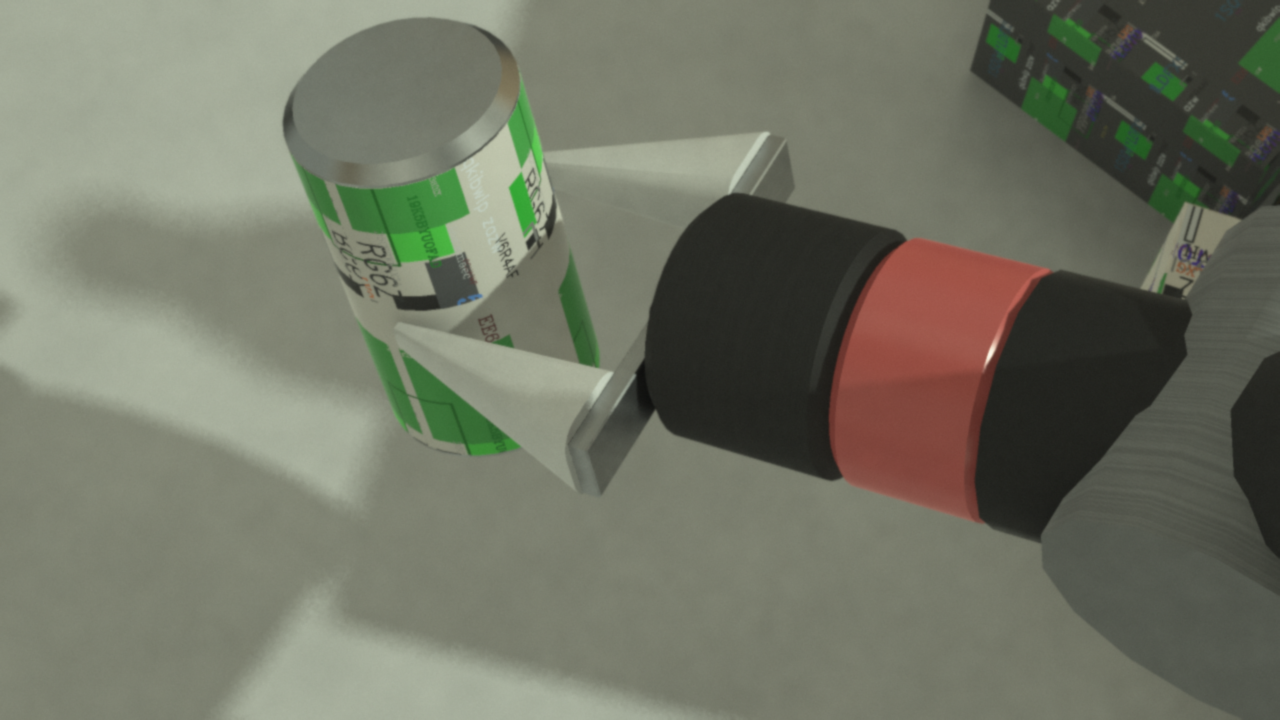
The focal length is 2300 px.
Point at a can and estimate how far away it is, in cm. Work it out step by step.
Position in the image: (437, 210)
Endpoints: (341, 279), (554, 194)
Size in pixels = √((554 − 341)² + (279 − 194)²) = 229 px
True size ≈ 6.4 cm
Depth = focal length × true size / size in pixels = 2300 × 6.4 / 229 = 64.3 cm
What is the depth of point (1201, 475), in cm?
51.8
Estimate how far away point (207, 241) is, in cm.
92.6
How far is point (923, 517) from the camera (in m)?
0.89
